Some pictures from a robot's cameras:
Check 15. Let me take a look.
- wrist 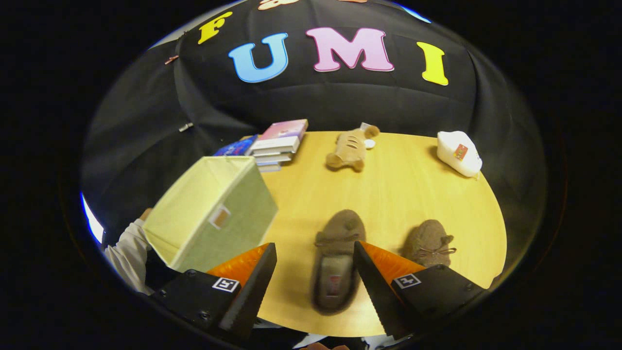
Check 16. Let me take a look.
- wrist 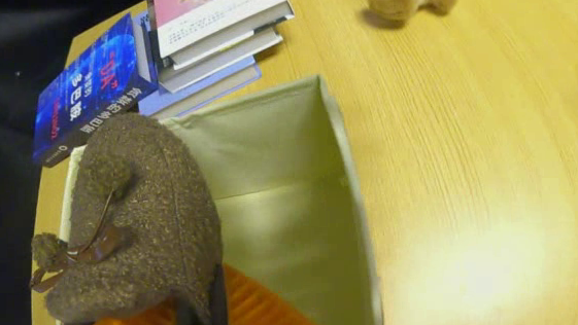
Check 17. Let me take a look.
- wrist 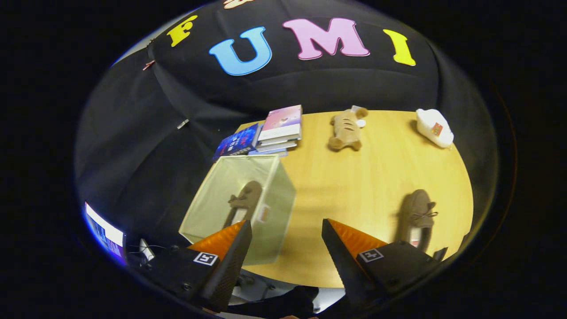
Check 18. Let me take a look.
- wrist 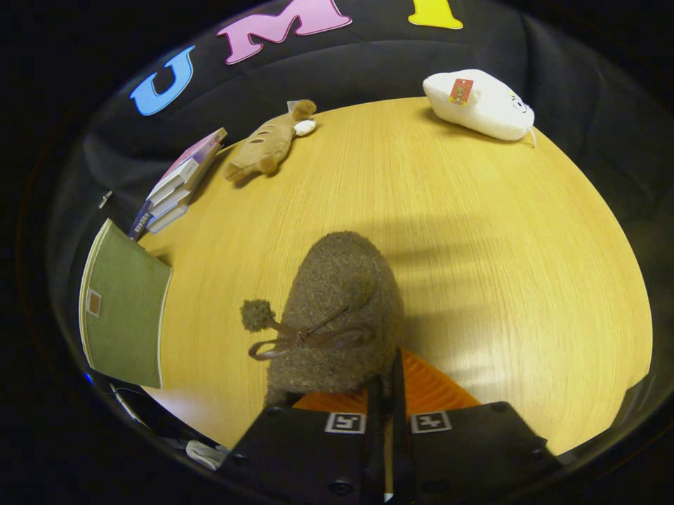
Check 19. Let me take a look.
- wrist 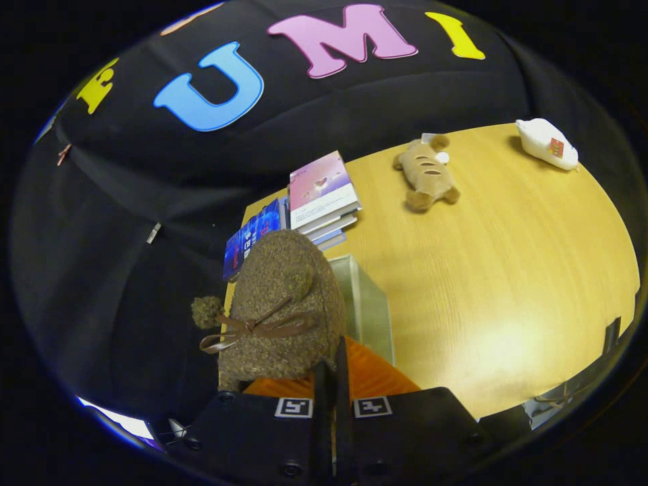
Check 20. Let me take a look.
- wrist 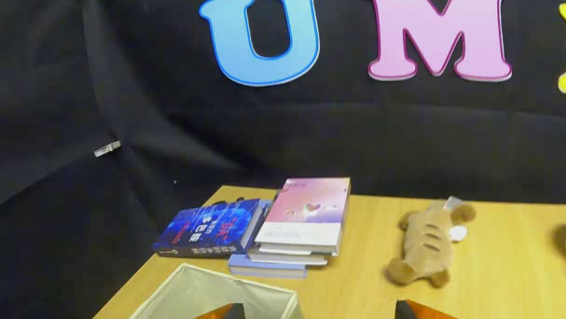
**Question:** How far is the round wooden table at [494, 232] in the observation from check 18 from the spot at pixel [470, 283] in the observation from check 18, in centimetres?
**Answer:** The distance is about 7.0 centimetres.

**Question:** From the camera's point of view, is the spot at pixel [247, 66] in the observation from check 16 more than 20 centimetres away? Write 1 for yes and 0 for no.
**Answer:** 1

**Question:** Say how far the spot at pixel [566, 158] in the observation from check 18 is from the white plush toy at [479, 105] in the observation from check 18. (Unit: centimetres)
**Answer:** Roughly 18.1 centimetres in a straight line.

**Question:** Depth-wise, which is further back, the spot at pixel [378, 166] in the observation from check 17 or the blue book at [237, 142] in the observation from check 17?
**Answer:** The blue book at [237, 142] in the observation from check 17 is deeper.

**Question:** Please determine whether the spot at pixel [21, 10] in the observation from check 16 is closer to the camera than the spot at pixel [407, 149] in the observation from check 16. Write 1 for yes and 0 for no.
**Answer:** 0

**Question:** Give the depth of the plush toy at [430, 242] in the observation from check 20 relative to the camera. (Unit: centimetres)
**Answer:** Roughly 49.8 centimetres.

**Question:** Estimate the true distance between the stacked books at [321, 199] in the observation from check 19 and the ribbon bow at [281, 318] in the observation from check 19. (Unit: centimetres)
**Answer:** 39.2 centimetres

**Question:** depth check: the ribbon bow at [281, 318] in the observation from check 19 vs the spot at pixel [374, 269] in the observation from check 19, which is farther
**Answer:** Farther: the spot at pixel [374, 269] in the observation from check 19

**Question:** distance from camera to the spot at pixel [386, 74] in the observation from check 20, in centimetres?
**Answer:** Roughly 68.9 centimetres.

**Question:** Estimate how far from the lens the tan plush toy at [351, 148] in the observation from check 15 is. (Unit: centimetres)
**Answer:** Maybe 45.8 centimetres.

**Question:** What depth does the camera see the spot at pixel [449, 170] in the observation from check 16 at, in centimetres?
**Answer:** Roughly 30.8 centimetres from the viewpoint.

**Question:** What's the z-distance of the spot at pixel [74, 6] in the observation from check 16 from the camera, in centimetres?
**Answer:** Estimated at 57.6 centimetres.

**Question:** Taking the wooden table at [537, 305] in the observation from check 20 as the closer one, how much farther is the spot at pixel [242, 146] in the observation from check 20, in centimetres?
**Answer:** Close to 62.8 centimetres.

